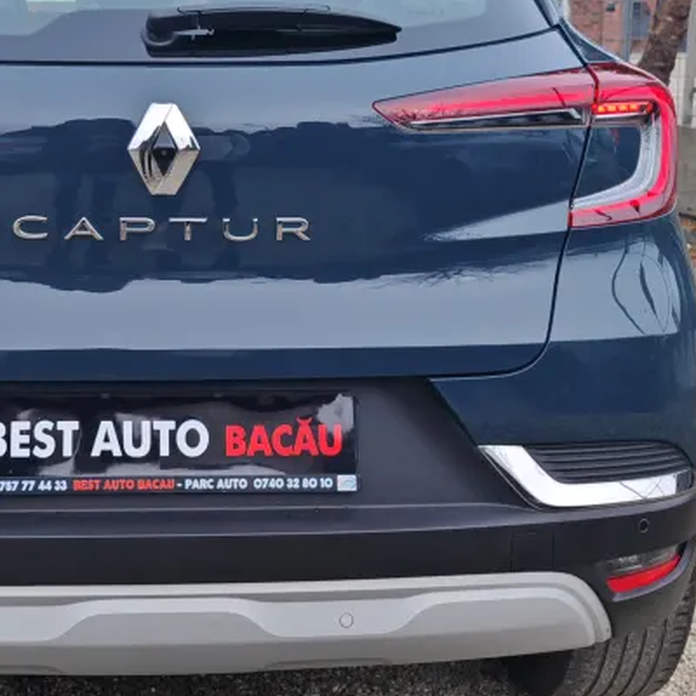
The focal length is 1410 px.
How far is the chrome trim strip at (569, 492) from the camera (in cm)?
195.3
